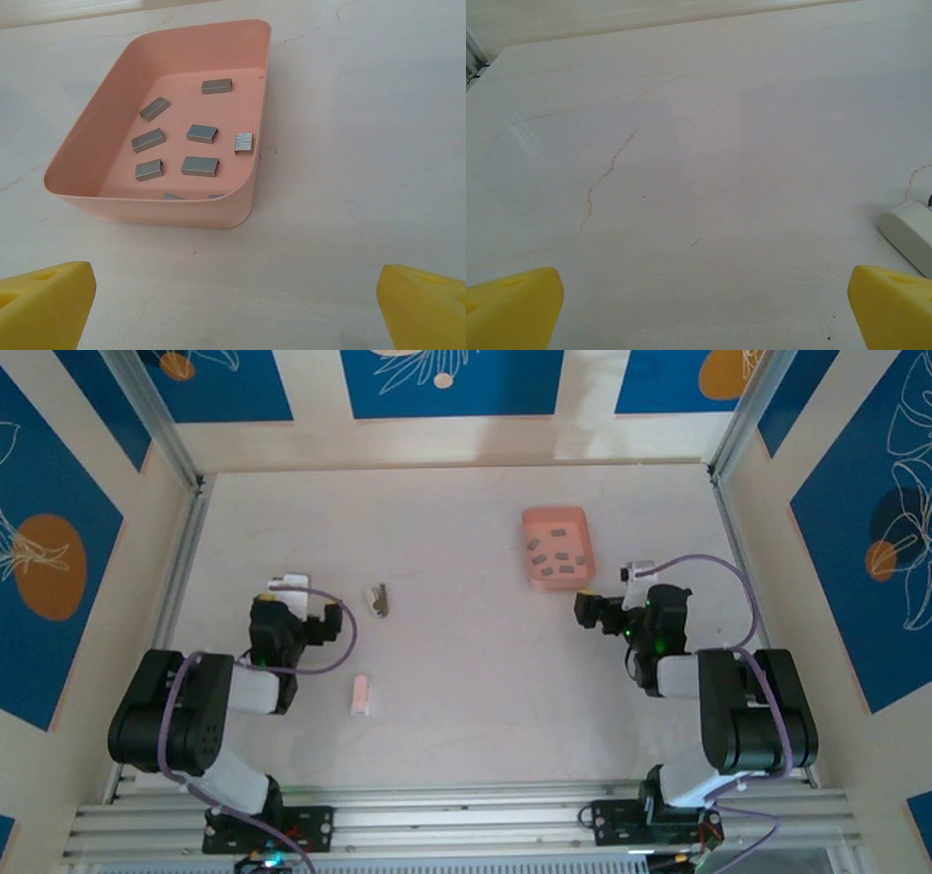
Check whether the salmon-pink tray @ [241, 197] lies at a greater depth than the point at [369, 132]. Return a boolean. Answer: false
Could you estimate how far the point at [301, 272] is from the camera? Tell me briefly. Answer: 0.153 metres.
What is the distance between the point at [301, 272] and the salmon-pink tray @ [241, 197], measured point to point? Tell me briefly. Answer: Somewhere around 0.052 metres.
Is the point at [126, 170] nearer than 0.5 metres to the camera or not? Return a boolean. Answer: true
